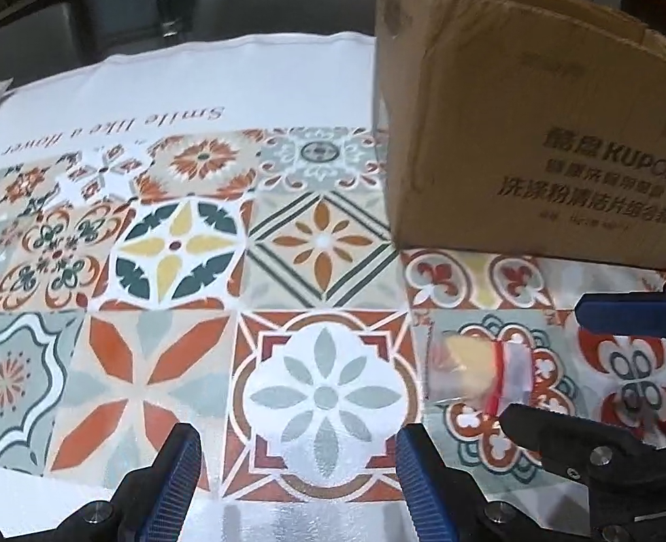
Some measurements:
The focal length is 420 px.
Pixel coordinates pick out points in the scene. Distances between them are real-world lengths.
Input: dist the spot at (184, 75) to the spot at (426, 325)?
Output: about 41.4 cm
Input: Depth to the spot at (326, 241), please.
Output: about 25.0 cm
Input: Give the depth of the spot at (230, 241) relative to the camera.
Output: about 24.9 cm
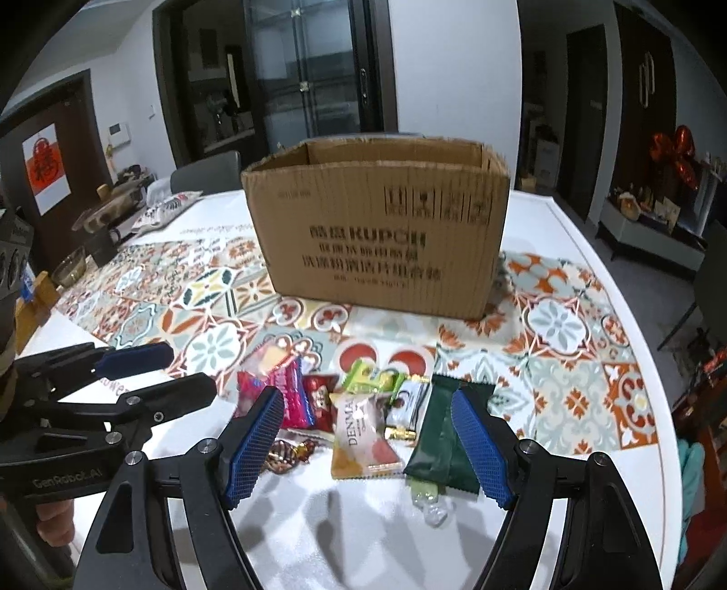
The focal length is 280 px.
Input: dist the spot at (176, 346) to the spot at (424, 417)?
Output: about 28.5 cm
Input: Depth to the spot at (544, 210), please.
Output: about 47.5 cm
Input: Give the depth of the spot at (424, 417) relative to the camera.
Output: about 19.3 cm
